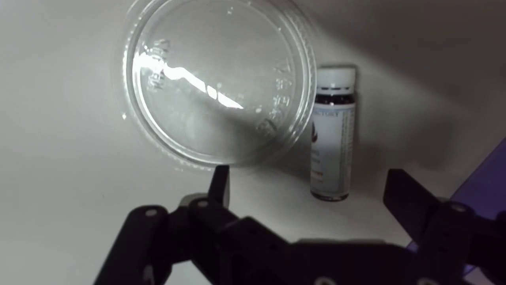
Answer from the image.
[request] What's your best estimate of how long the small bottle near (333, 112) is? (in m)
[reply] 0.080 m
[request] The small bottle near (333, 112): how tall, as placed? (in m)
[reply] 0.020 m
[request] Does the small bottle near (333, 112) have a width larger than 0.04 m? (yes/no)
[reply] no
